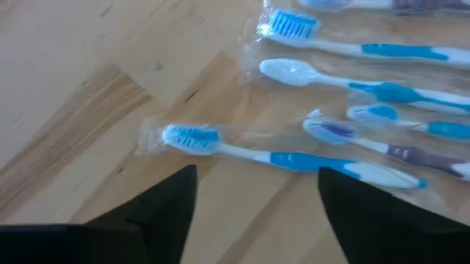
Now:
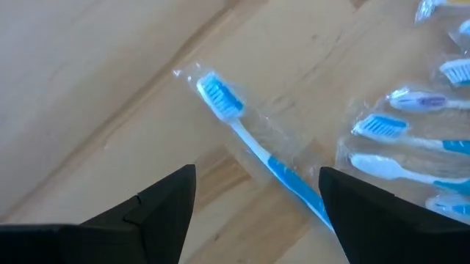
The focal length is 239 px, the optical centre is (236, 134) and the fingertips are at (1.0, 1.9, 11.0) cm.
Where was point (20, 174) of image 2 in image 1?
out of view
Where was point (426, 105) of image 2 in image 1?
out of view
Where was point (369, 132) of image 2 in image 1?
[276, 33]
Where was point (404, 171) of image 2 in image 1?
[317, 76]
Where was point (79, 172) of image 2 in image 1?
out of view
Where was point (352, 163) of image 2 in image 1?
[261, 70]
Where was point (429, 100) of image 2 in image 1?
out of view
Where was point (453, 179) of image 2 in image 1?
[368, 81]
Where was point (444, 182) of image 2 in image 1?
[361, 85]
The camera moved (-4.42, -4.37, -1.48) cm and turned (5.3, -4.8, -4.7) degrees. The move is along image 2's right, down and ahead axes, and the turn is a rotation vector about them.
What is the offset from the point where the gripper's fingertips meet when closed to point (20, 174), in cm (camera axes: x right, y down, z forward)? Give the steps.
Match in image 1: out of view, so can't triangulate
Depth ≈ 14.3 cm
Right of the camera ≈ -13.1 cm
Down from the camera ≈ 2.4 cm
Offset = (right, down, depth) - fingertips = (-13.1, 2.4, 14.3) - (1.0, 1.9, 11.0) = (-14.1, 0.5, 3.3) cm
Is that point where the fingertips would close? no
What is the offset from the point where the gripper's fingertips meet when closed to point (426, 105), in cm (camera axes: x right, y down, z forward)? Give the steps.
Match in image 1: out of view, so can't triangulate
Depth ≈ 15.5 cm
Right of the camera ≈ 12.5 cm
Down from the camera ≈ -1.9 cm
Offset = (right, down, depth) - fingertips = (12.5, -1.9, 15.5) - (1.0, 1.9, 11.0) = (11.5, -3.8, 4.5) cm
Is that point where the fingertips would close? no
